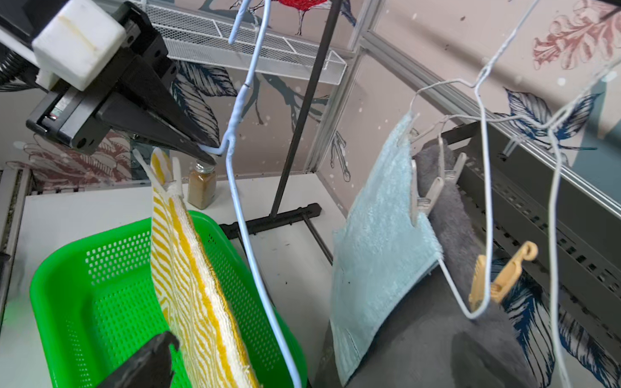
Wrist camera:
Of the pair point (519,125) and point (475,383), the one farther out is point (519,125).
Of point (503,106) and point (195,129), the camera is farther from point (503,106).
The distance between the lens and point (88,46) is 12.4cm.
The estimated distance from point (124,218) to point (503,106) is 78.7cm.
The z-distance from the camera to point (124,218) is 61.5cm.
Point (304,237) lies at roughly 74.5cm from the camera.
